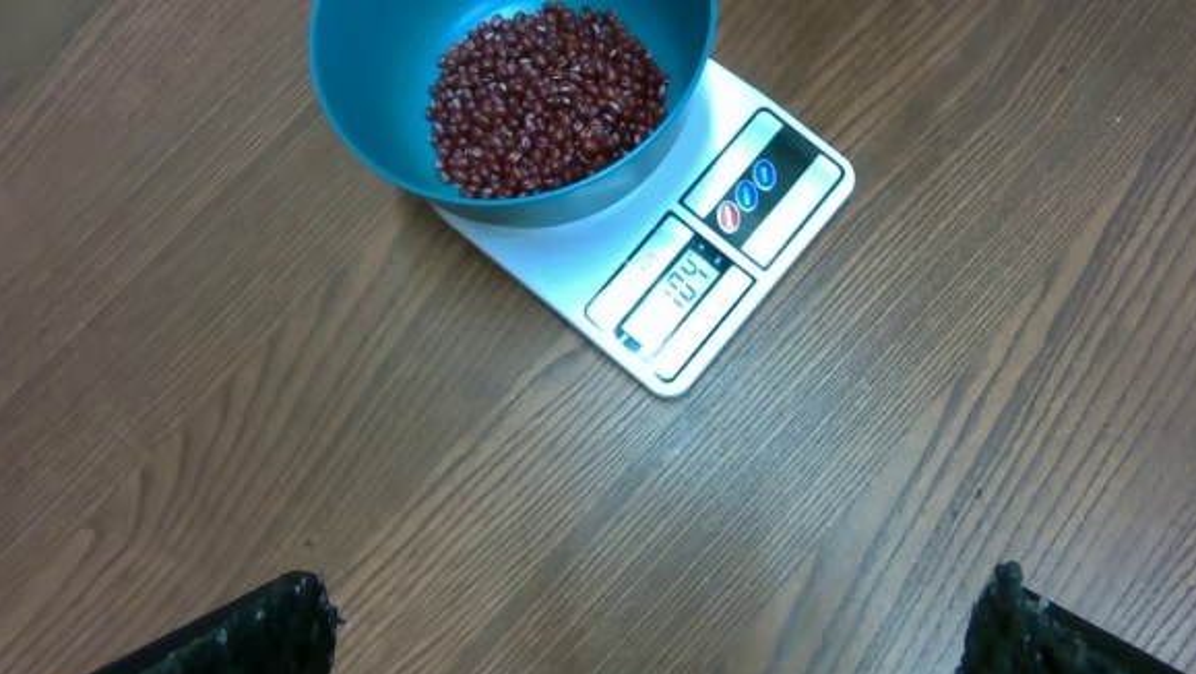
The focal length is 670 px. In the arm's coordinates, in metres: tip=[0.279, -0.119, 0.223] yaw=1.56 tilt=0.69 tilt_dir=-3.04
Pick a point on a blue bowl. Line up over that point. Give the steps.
Blue bowl: pixel (379, 40)
Where the gripper would land: (699, 554)
Error right in the picture ≈ -0.142 m
Error up in the picture ≈ 0.226 m
Picture right, in the arm's axes = (cos(yaw), sin(yaw)) = (cos(1.56), sin(1.56)) = (0.011, 1.000)
Picture up, in the arm's axes = (-sin(yaw), cos(yaw)) = (-1.000, 0.011)
Move = error right × picture right + error up × picture up = -0.142 × (0.011, 1.000) + 0.226 × (-1.000, 0.011) = (-0.228, -0.140) m
Target = tip + move = (0.279, -0.119) + (-0.228, -0.140) = (0.051, -0.259) m
Length of the move = √((-0.228)² + (-0.140)²) = 0.268 m
Lined up already (within 0.02 m)? 0.268 ≥ 0.02, so no
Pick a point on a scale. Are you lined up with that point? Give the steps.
Scale: pixel (659, 276)
Where the gripper would land: (699, 554)
Error right in the picture ≈ -0.017 m
Error up in the picture ≈ 0.132 m
Picture right, in the arm's axes = (cos(yaw), sin(yaw)) = (cos(1.56), sin(1.56)) = (0.011, 1.000)
Picture up, in the arm's axes = (-sin(yaw), cos(yaw)) = (-1.000, 0.011)
Move = error right × picture right + error up × picture up = -0.017 × (0.011, 1.000) + 0.132 × (-1.000, 0.011) = (-0.132, -0.016) m
Target = tip + move = (0.279, -0.119) + (-0.132, -0.016) = (0.147, -0.135) m
Length of the move = √((-0.132)² + (-0.016)²) = 0.133 m
Lined up (within 0.02 m)? 0.133 ≥ 0.02, so no
